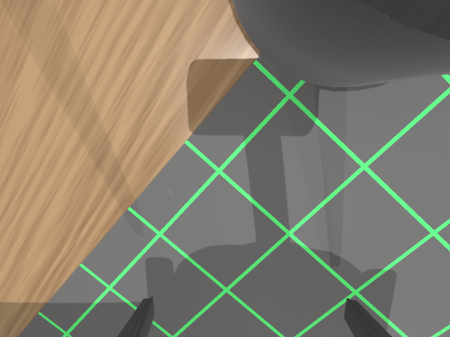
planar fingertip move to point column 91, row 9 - 3 inches to the left, 5 inches up
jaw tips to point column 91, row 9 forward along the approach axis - 1 inch
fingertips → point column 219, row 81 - 4 inches
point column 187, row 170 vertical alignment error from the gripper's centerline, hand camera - 2 inches up
